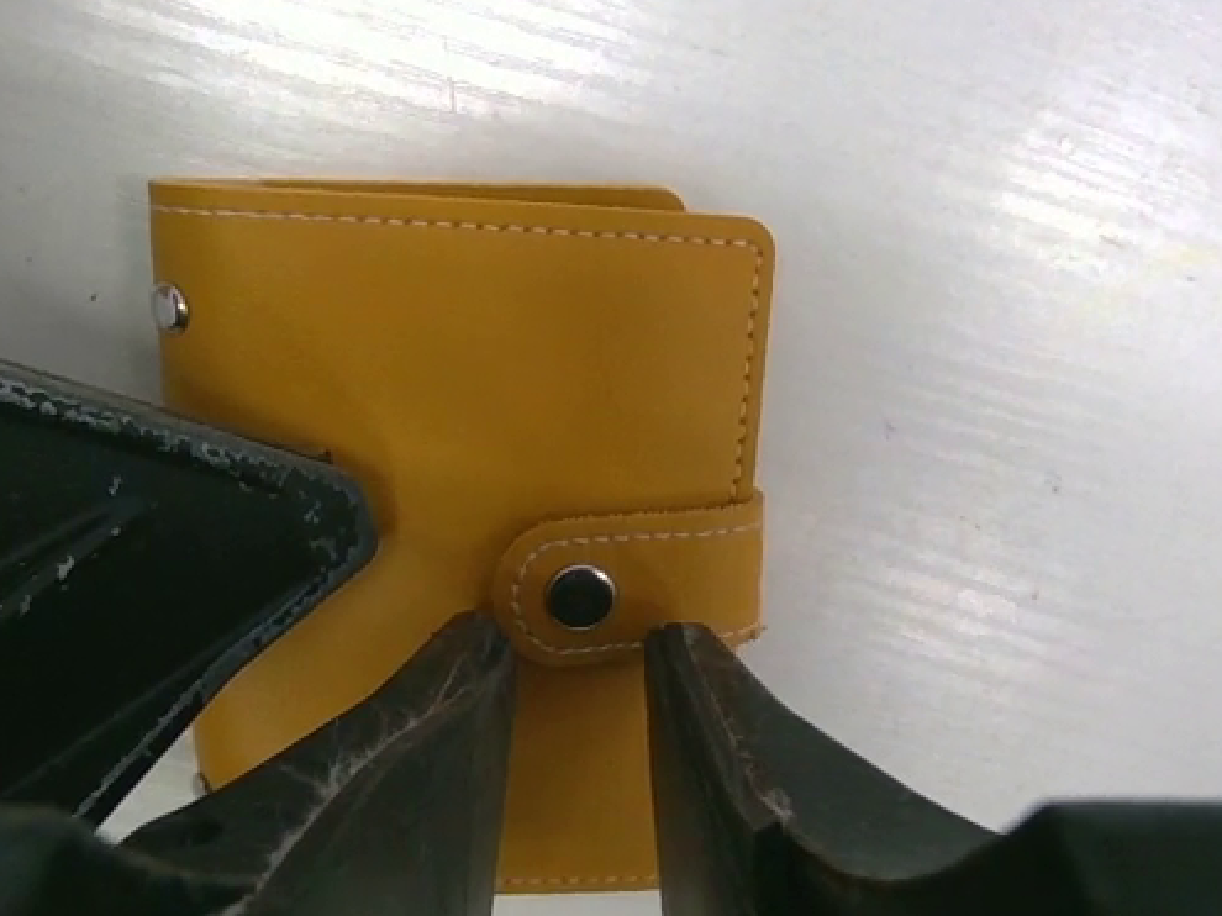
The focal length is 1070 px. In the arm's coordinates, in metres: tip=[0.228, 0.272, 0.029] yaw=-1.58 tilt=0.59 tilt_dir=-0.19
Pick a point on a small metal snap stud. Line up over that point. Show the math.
Small metal snap stud: at (578, 593)
Going straight down, the gripper lands at: (574, 629)
Gap right in the image ≈ 0.000 m
Gap up in the image ≈ 0.006 m
Image right, in the arm's axes = (cos(yaw), sin(yaw)) = (cos(-1.58), sin(-1.58)) = (-0.009, -1.000)
Image up, in the arm's axes = (-sin(yaw), cos(yaw)) = (1.000, -0.009)
Move = gap right · image right + gap up · image up = 0.000 · (-0.009, -1.000) + 0.006 · (1.000, -0.009) = (0.006, 0.000) m
Target = tip + move = (0.228, 0.272) + (0.006, 0.000) = (0.234, 0.272) m
Length of the move = √(0.006² + 0.000²) = 0.006 m
Lined up already (within 0.02 m)? 0.006 < 0.02, so yes
